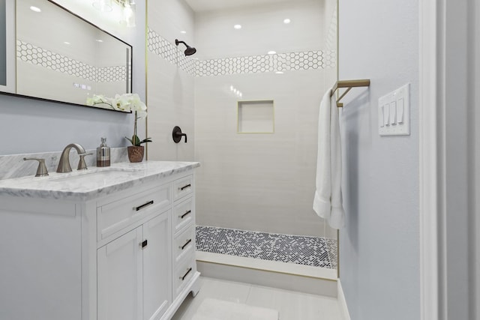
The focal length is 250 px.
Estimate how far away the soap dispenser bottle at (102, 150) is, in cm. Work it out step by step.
Edge pixels: (103, 137), (103, 167)
Actual size ≈ 18.3 cm
Apparent size = 167 - 137 = 30 px
Distance = focal length × actual size / apparent size = 250 × 18.3 / 30 = 152.5 cm
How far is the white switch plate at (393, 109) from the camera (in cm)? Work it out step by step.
Edge pixels: (407, 83), (406, 135)
Actual size ≈ 14.4 cm
Apparent size = √((407 - 406)² + (135 - 83)²) = 52 px
Distance = focal length × actual size / apparent size = 250 × 14.4 / 52 = 69.2 cm
